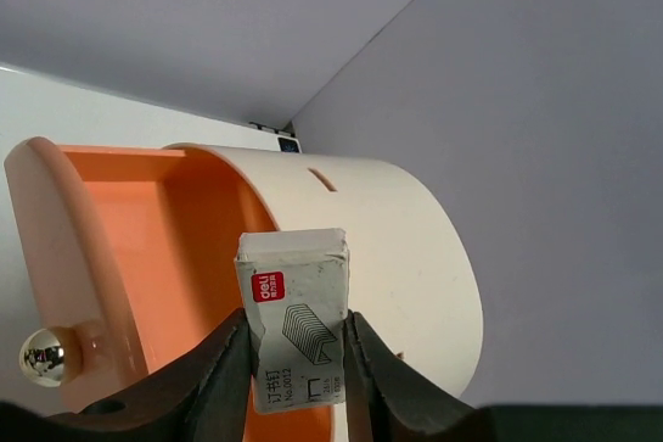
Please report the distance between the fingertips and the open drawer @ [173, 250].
13.4 centimetres
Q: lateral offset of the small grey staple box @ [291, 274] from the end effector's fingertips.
Left 0.1 centimetres
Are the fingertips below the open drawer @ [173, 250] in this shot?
Yes
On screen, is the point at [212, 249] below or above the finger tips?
Above
